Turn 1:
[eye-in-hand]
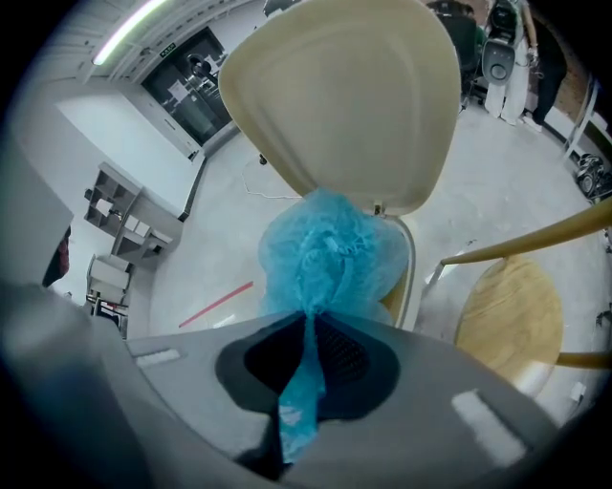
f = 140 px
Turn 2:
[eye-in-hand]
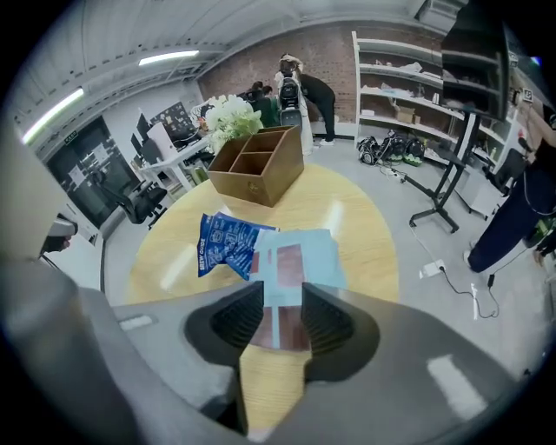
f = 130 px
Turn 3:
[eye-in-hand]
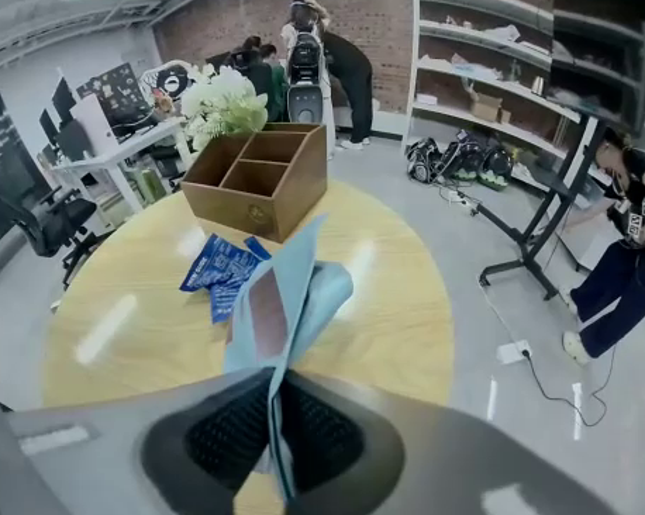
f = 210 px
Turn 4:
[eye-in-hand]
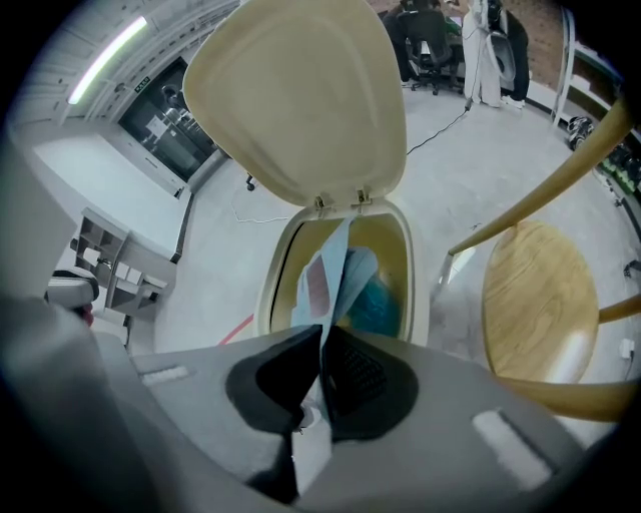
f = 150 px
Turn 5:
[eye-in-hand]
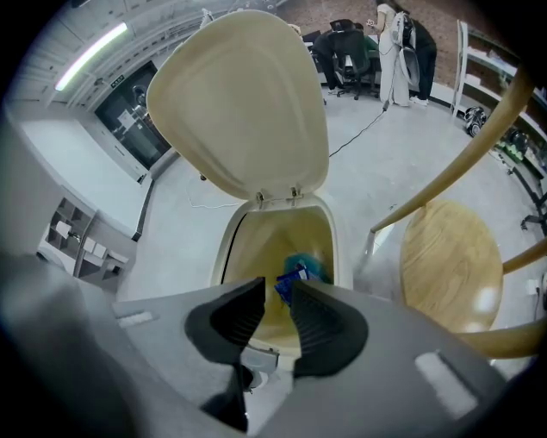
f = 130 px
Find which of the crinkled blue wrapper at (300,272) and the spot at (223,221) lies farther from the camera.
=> Looks like the spot at (223,221).
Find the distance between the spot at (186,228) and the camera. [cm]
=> Somewhere near 98 cm.
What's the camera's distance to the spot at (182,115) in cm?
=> It's about 10 cm away.
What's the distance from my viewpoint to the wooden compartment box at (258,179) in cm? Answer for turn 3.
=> Roughly 29 cm.
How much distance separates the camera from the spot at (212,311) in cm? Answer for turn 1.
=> Somewhere near 76 cm.
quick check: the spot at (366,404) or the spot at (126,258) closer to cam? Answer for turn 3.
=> The spot at (366,404) is closer.
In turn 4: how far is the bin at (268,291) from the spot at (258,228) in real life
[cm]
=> They're about 86 cm apart.
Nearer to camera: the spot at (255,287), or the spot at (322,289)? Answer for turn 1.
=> The spot at (322,289).
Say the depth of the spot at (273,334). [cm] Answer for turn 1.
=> 7 cm, roughly.
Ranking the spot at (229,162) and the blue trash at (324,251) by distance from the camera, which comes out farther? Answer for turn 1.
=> The farther one is the spot at (229,162).
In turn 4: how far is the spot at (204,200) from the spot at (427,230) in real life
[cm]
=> ~288 cm
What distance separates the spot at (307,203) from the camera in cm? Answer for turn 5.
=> About 21 cm from the camera.
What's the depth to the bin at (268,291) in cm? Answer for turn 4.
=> Approximately 21 cm.
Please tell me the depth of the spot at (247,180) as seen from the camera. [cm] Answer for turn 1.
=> 128 cm or so.
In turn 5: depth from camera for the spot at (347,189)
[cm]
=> Looks like 64 cm.
